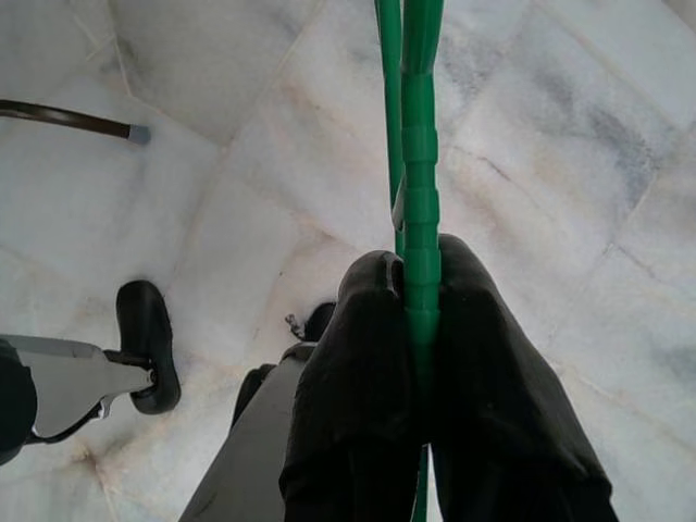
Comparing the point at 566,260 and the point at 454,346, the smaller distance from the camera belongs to the point at 454,346.
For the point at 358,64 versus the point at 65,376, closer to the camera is the point at 65,376.
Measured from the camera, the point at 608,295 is 0.649 metres away.
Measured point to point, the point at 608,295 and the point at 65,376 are 0.692 metres apart.
